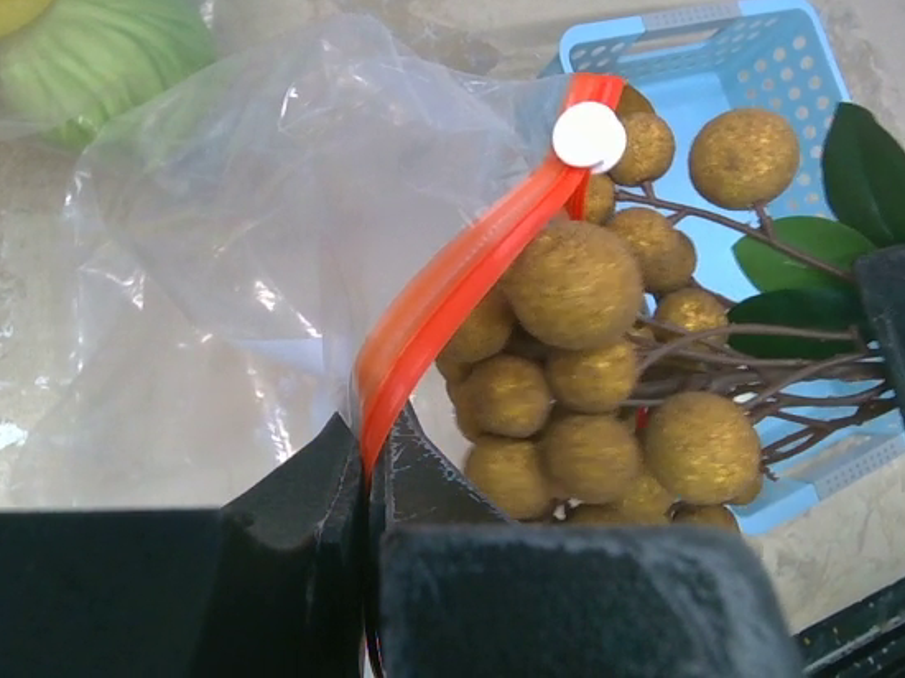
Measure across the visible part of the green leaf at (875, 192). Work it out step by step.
Physical span ≈ 3.4 cm
Endpoints: (861, 107), (884, 245)
Apparent span = sqrt((884 - 861)^2 + (245 - 107)^2) = 140 px
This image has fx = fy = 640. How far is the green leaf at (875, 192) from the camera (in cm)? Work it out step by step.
Distance from the camera = focal length * physical span / apparent span = 640 * 3.4 / 140 = 15.5 cm
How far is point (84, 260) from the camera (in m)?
0.333
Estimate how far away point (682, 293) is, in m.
0.175
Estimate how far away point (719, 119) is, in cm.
17.5
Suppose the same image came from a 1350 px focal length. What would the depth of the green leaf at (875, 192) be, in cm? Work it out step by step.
Distance from the camera = focal length * physical span / apparent span = 1350 * 3.4 / 140 = 32.8 cm
